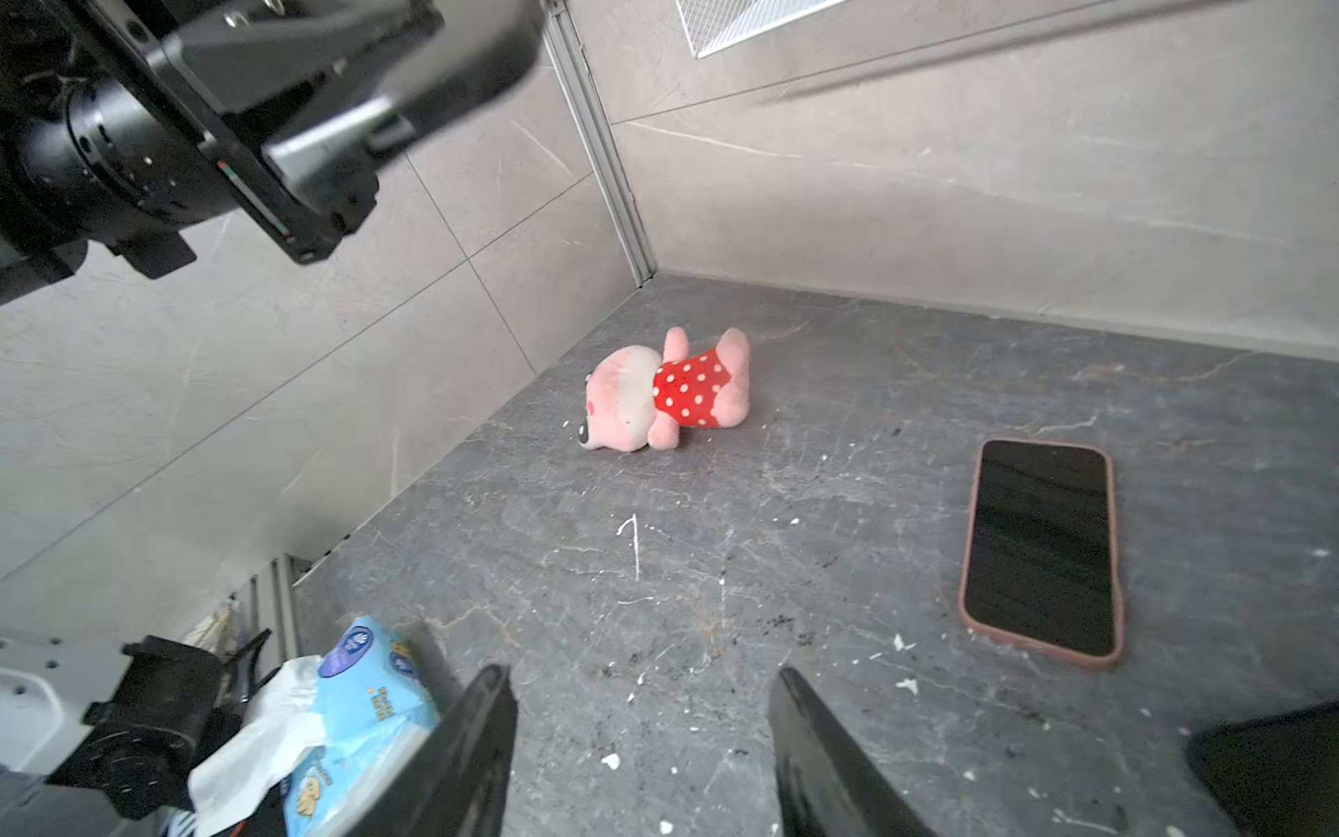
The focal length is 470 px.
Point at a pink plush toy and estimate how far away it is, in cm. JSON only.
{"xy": [648, 393], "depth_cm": 48.7}
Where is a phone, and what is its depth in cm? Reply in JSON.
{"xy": [1039, 597], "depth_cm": 28.6}
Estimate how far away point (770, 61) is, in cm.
50.6
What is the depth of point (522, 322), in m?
0.791
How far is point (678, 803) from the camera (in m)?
0.287
